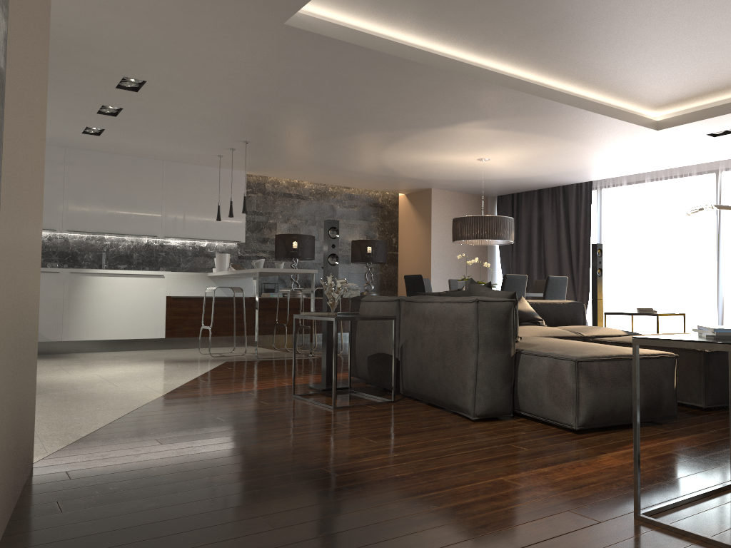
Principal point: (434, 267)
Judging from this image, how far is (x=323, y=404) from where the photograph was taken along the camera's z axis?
12.9 ft

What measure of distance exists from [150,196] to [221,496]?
7.08 meters

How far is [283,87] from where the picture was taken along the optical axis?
5443 millimetres

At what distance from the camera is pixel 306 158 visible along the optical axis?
26.8 ft

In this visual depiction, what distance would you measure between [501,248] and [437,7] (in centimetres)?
722

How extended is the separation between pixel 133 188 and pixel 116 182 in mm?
220

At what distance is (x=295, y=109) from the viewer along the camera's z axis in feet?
19.9

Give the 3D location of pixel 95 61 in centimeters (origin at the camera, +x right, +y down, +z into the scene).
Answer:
(-263, -160, 487)

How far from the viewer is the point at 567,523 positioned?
190cm

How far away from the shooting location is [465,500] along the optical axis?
211cm

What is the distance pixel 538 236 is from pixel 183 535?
9264 mm

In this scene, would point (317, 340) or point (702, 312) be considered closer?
point (702, 312)

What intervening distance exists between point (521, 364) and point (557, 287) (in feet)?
13.6

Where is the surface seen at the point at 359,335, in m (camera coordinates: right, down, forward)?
(-0.59, 0.53, 4.95)

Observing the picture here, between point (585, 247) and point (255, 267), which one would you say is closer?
point (255, 267)

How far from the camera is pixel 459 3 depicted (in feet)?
14.0

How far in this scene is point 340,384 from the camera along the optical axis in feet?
15.7

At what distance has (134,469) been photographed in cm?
246

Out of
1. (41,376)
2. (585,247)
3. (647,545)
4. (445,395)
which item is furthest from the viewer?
(585,247)

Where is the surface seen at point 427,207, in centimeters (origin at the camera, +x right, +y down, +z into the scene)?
(-11, -100, 1039)

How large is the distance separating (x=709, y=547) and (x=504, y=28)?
12.8 feet

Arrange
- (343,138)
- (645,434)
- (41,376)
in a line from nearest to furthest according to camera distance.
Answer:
(645,434) → (41,376) → (343,138)

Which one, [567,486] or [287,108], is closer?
[567,486]
